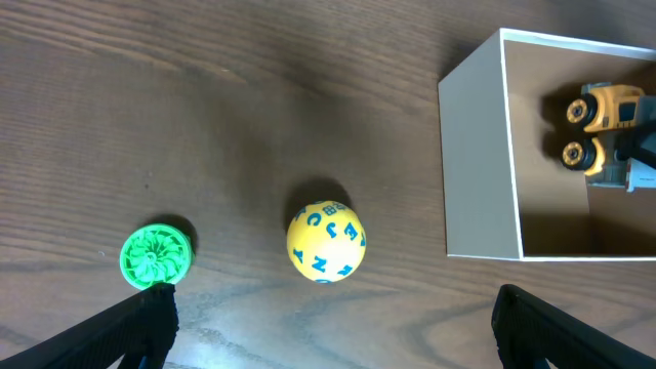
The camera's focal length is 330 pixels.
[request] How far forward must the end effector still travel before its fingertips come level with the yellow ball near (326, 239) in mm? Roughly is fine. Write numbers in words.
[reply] One hundred thirty-six millimetres
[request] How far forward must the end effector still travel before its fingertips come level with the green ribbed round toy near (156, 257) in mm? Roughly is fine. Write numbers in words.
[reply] One hundred thirty-four millimetres
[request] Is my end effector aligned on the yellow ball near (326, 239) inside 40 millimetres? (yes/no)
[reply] No
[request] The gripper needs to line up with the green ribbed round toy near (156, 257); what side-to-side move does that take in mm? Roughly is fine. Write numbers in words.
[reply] One hundred thirty-four millimetres left
